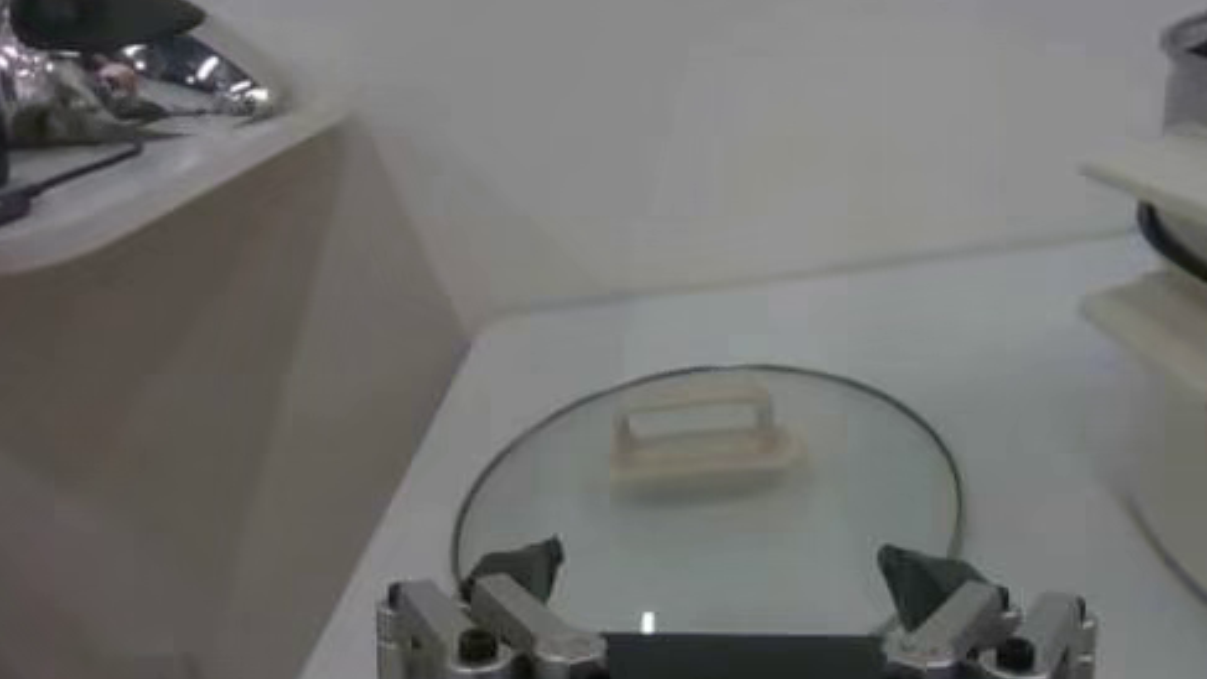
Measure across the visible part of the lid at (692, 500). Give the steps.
Real size: about 28.3 cm
Endpoints: (467, 500), (960, 500)
Size in pixels = 960 - 467 = 493 px
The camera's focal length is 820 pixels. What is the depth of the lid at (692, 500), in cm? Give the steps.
Depth = focal length * real size / size in pixels = 820 * 28.3 / 493 = 47.1 cm
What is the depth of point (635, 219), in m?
0.696
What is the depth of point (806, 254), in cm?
71.0
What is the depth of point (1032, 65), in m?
0.638
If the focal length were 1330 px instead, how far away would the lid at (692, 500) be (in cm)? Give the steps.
Depth = focal length * real size / size in pixels = 1330 * 28.3 / 493 = 76.3 cm
